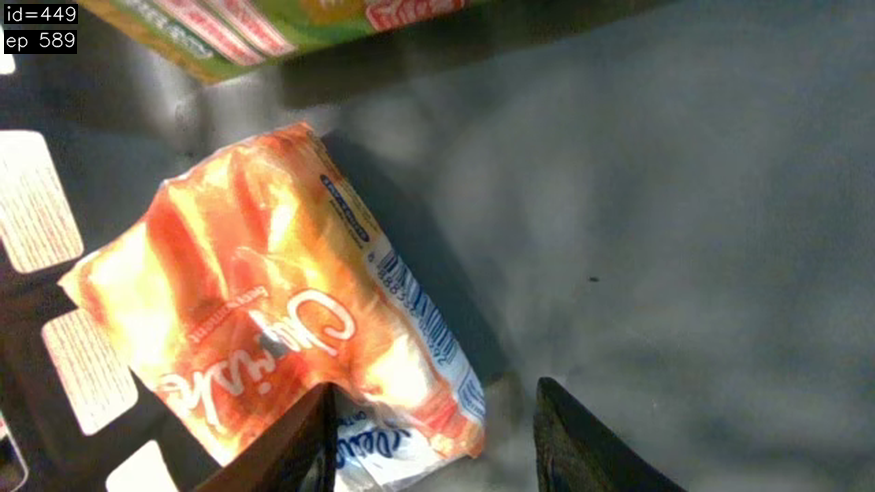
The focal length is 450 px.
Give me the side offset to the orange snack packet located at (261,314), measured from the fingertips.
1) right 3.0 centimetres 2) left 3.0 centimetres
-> 2
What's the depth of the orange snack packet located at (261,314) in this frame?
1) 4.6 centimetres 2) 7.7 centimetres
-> 2
